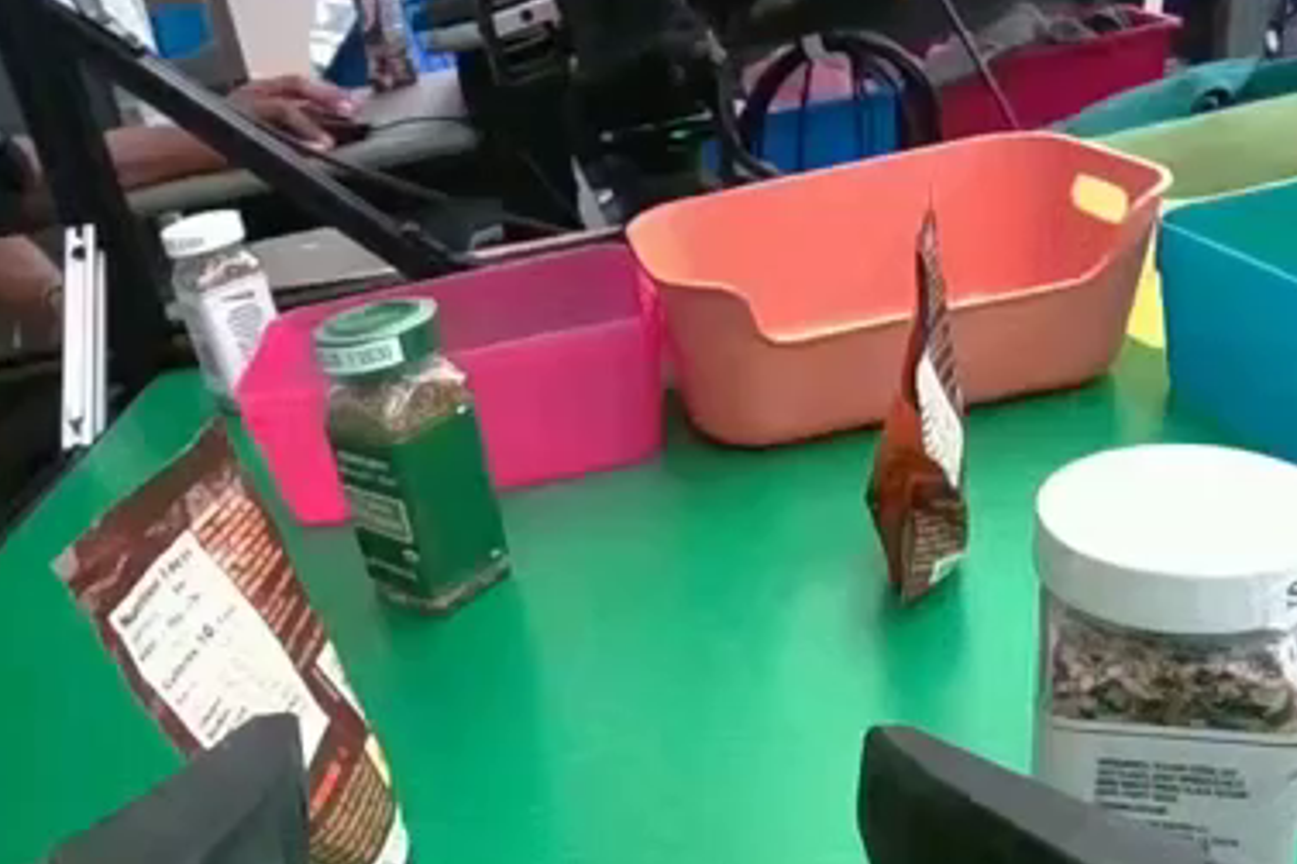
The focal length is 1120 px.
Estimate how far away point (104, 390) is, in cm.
73.4
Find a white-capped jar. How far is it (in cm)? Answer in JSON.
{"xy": [1188, 531], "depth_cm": 18.1}
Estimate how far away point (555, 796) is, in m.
0.32
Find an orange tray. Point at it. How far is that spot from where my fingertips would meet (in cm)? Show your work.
Where the fingertips would meet: pixel (596, 766), depth ≈ 10.9 cm
Orange tray: pixel (775, 259), depth ≈ 55.1 cm
Ahead = object depth − fingertip depth = 55.1 − 10.9 = 44.2 cm
Right of the fingertips ≈ 13.2 cm
Down from the fingertips ≈ -17.5 cm
Distance = √(ahead² + right² + down²) = √(44.2² + 13.2² + (-17.5)²) = 49.3 cm
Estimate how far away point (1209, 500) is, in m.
0.19
